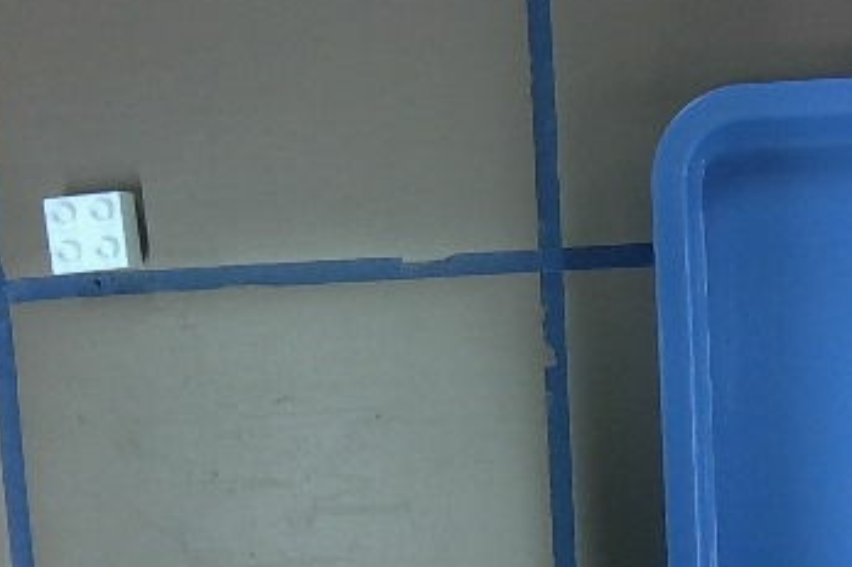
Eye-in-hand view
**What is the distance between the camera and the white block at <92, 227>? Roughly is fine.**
Approx. 47 cm

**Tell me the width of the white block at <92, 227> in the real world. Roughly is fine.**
Approx. 4 cm

